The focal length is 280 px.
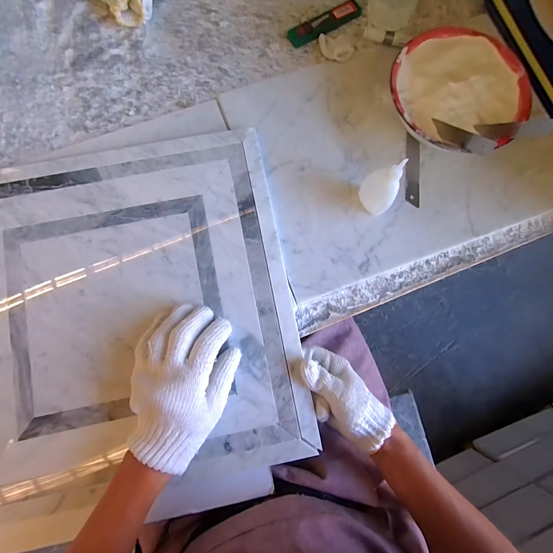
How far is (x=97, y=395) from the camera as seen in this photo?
0.313 metres

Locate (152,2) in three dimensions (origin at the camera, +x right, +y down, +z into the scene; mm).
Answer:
(-178, -395, 406)

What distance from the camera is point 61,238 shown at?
1.103 feet

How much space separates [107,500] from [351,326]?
0.357 m

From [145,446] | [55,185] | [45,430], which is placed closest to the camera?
[145,446]

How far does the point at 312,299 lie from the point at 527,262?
127.0 centimetres

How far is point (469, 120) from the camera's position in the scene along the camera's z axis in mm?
352

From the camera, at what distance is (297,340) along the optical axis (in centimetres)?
32.8

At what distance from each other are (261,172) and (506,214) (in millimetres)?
325

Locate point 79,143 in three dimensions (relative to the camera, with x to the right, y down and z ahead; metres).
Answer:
(-0.265, -0.178, 0.378)

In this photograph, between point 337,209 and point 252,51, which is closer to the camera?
point 337,209

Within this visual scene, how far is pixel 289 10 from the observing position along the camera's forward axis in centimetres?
41.8

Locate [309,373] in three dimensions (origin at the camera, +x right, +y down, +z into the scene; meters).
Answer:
(0.037, 0.107, 0.309)

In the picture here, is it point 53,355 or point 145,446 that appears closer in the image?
point 145,446

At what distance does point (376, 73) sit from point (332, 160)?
147 mm

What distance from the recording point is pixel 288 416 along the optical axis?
31.5cm

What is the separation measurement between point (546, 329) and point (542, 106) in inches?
42.30

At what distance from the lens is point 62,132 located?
381 millimetres

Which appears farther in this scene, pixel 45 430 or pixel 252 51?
pixel 252 51

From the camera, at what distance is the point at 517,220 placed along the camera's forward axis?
373mm

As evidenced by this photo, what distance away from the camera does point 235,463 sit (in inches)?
12.10

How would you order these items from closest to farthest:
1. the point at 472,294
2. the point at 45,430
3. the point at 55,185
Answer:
the point at 45,430, the point at 55,185, the point at 472,294

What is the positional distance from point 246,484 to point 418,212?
384 mm
